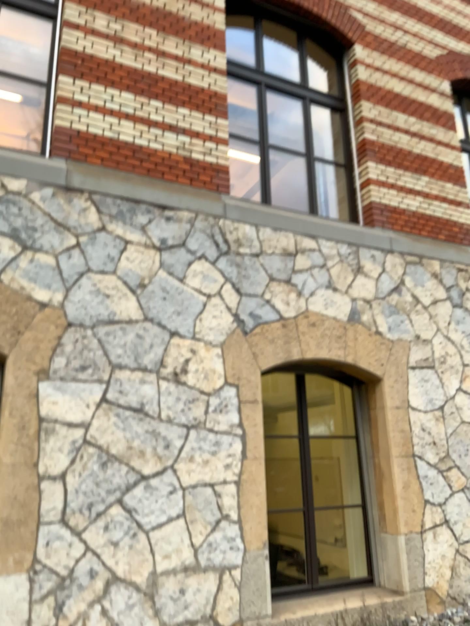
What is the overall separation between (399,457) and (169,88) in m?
3.98

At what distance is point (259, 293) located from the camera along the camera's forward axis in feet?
15.1

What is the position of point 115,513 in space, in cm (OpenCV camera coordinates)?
(-81, 141, 357)

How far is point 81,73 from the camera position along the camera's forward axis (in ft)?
14.8

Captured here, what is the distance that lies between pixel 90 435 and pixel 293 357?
184cm

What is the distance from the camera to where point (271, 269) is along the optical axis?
472 centimetres

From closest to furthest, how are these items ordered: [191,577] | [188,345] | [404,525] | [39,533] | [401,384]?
[39,533], [191,577], [188,345], [404,525], [401,384]

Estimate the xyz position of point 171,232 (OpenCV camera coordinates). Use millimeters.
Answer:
(-520, -615, 4344)

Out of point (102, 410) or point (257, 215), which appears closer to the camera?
point (102, 410)

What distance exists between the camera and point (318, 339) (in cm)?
473

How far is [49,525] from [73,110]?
3264mm

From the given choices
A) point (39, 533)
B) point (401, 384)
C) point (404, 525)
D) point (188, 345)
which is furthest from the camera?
point (401, 384)

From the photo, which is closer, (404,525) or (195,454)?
(195,454)

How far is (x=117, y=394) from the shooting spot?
3.79 meters

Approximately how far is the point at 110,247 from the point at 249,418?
1.75 m

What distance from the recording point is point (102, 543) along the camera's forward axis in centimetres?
349

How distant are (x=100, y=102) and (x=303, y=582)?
4543mm

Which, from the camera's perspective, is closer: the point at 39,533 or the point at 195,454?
the point at 39,533

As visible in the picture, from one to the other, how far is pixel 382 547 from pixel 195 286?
287 cm

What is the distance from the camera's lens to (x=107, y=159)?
4375 mm

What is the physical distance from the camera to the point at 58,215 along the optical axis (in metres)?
3.94

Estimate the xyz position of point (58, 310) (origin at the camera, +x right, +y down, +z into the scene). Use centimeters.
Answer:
(-126, 3, 376)

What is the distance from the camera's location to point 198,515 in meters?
3.82
